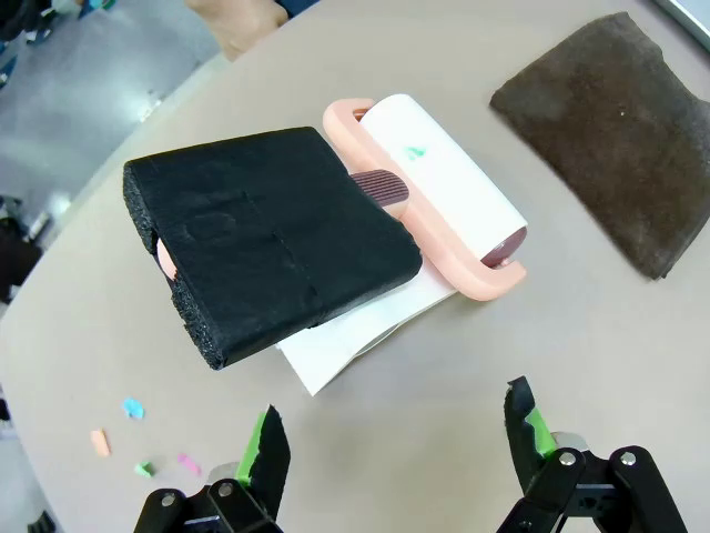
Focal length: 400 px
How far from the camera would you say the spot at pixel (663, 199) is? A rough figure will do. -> Looks like 21 cm.
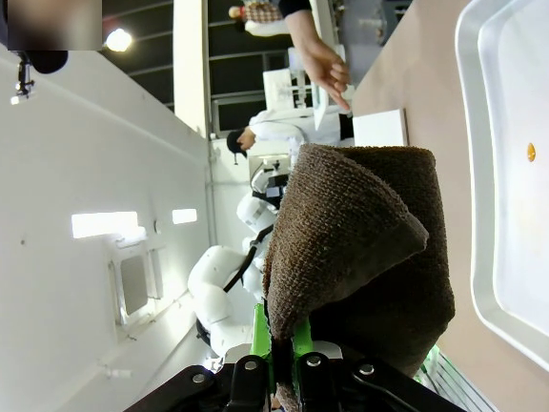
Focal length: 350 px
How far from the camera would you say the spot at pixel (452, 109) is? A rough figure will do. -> Looks like 44 cm.
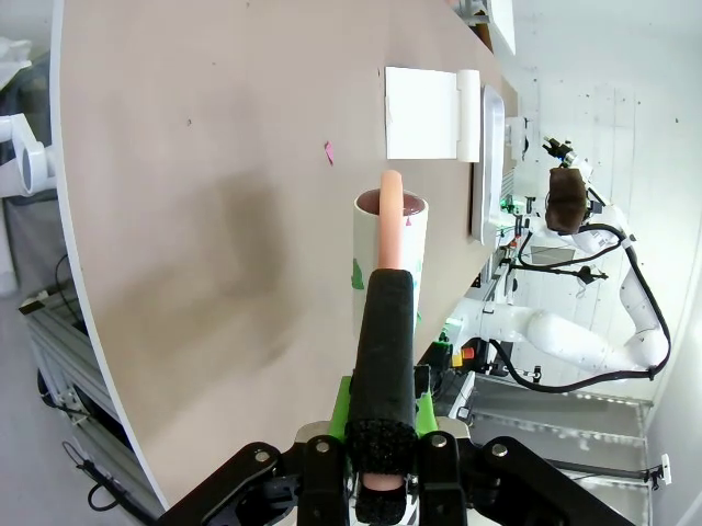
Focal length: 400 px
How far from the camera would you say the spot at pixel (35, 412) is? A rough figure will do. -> Looks like 75 cm.
